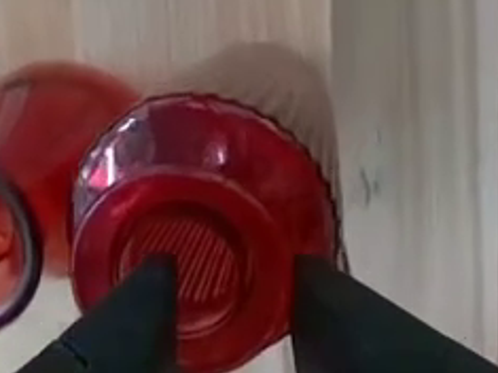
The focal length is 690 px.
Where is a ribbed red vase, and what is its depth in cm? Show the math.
Location: (206, 179)
Opposite edges: (75, 219), (333, 204)
Size in the image = √((333 - 75)² + (219 - 204)²) = 258 px
Real size ≈ 4.5 cm
Distance = focal length × real size / size in the image = 690 × 4.5 / 258 = 12.0 cm
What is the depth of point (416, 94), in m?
0.265
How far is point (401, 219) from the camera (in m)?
0.276
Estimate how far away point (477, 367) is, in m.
0.068
